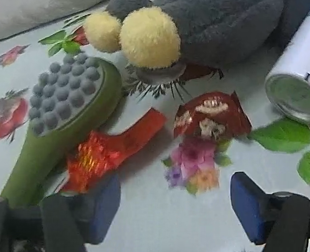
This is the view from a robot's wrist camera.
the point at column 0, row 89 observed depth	454 millimeters.
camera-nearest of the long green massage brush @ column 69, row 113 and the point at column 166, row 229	The point at column 166, row 229.
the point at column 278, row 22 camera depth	277 millimeters.
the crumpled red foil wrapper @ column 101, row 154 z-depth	292 millimeters.
